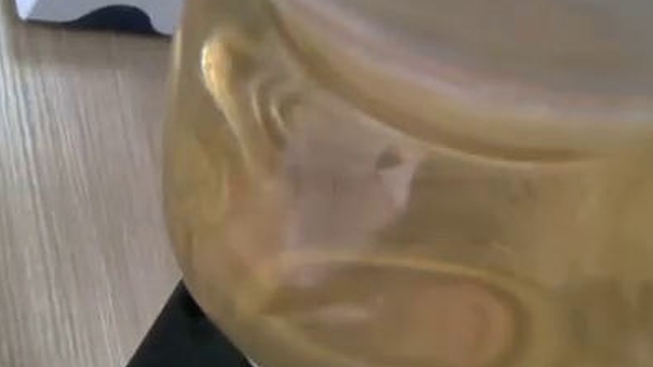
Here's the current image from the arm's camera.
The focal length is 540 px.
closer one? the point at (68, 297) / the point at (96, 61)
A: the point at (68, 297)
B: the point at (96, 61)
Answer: A
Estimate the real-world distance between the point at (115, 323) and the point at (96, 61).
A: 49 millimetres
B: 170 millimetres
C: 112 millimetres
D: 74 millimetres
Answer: B
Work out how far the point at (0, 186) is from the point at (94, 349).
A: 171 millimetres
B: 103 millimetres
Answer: B
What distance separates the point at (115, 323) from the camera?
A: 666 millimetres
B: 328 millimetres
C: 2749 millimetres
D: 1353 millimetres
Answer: B
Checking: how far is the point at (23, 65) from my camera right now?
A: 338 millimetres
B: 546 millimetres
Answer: A
